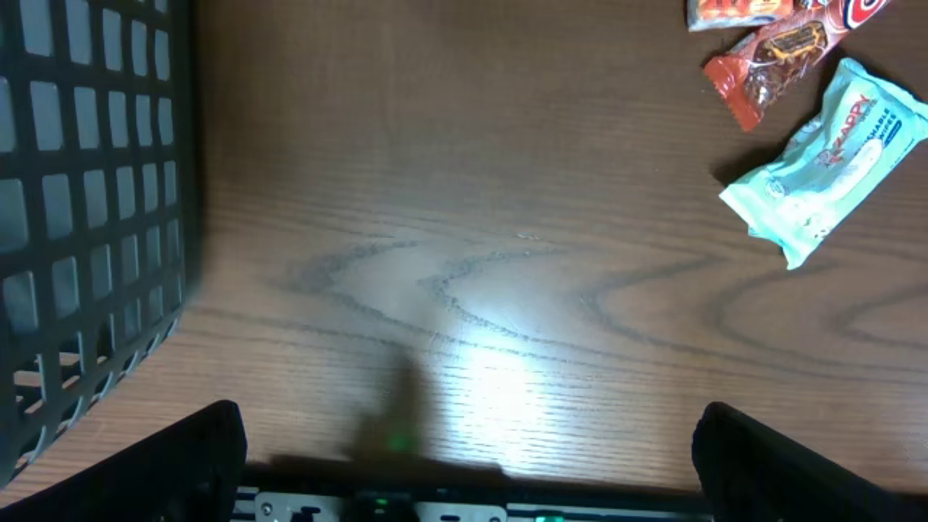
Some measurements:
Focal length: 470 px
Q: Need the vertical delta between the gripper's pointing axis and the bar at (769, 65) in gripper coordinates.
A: 5.4 cm up
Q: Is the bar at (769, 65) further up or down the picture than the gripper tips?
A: up
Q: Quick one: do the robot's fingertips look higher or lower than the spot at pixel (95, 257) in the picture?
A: lower
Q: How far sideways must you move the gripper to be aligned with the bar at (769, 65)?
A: 18.9 cm to the right
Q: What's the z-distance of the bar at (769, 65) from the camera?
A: 29.1 cm
